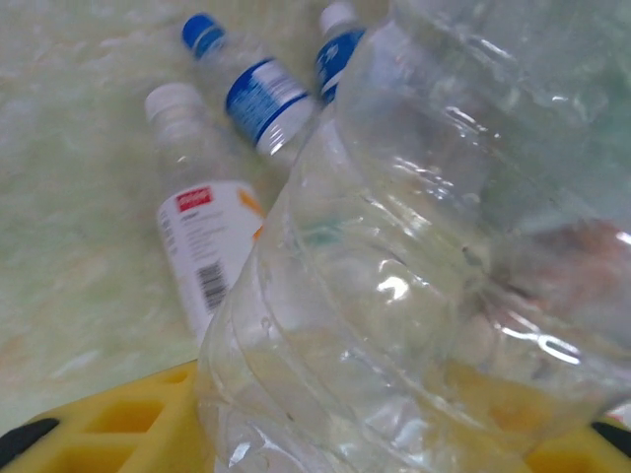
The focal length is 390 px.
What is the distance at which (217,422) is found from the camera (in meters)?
0.07

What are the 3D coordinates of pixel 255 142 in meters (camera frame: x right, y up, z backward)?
(-0.045, 0.071, -0.291)

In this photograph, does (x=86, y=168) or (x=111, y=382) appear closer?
(x=111, y=382)

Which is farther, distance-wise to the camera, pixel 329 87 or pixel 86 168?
pixel 329 87

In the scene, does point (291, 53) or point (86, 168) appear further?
point (291, 53)

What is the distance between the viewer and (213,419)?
0.07 m

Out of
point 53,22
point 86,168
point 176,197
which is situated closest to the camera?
point 176,197

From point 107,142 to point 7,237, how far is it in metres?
0.09

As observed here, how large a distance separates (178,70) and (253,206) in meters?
0.16

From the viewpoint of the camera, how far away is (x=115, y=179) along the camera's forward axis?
0.29m

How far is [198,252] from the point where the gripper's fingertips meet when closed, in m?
0.15

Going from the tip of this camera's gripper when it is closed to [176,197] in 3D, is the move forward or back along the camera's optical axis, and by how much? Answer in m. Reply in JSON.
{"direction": "forward", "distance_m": 0.142}

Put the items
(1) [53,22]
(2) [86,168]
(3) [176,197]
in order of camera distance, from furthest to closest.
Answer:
(1) [53,22]
(2) [86,168]
(3) [176,197]

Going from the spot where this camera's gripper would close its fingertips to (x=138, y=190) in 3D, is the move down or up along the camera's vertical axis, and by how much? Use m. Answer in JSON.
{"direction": "up", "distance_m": 0.064}

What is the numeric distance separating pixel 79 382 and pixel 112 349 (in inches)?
1.06

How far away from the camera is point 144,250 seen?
278mm

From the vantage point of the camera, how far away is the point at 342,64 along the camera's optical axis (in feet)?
1.00

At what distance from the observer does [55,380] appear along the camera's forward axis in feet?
0.80

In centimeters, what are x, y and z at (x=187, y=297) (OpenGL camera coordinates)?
(-7.6, -3.6, -23.0)

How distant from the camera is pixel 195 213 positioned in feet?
0.76

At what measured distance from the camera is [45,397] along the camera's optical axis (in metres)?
0.24

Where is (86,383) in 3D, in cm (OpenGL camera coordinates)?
(-14.8, -9.5, -24.7)

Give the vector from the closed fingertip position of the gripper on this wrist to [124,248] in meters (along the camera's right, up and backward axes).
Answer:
(-0.137, 0.021, -0.180)

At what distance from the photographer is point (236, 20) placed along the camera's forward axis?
0.35m

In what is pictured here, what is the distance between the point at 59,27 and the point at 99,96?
0.07 m

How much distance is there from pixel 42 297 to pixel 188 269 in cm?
11.0

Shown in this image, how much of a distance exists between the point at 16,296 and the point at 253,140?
19.0 cm
